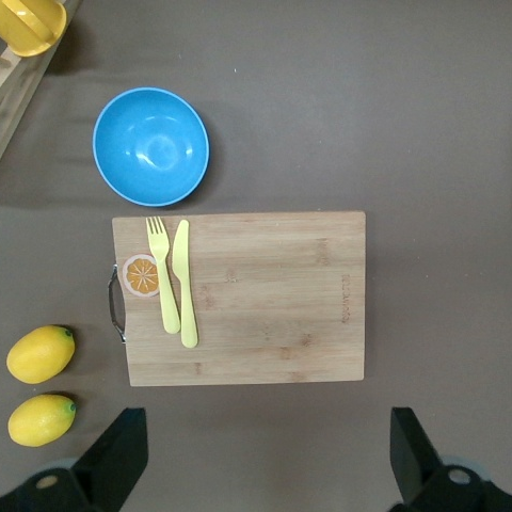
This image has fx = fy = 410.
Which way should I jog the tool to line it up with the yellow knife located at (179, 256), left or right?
Left!

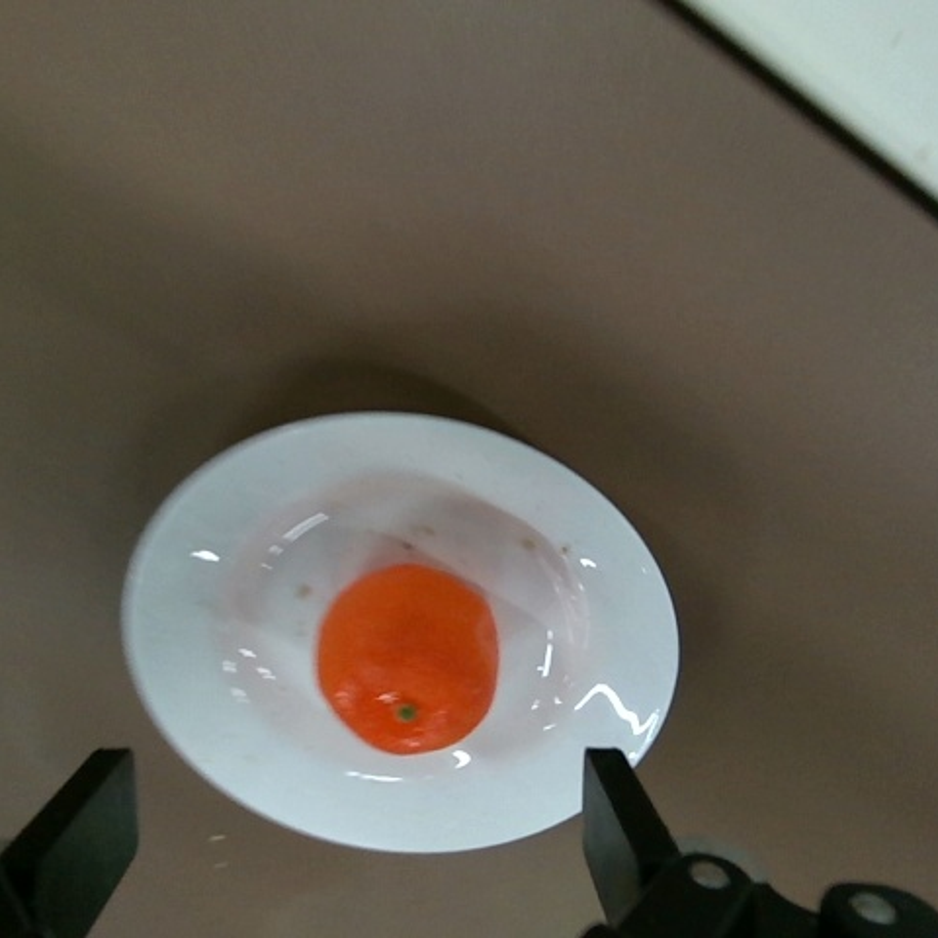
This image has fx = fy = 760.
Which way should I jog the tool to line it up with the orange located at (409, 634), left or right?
Right!

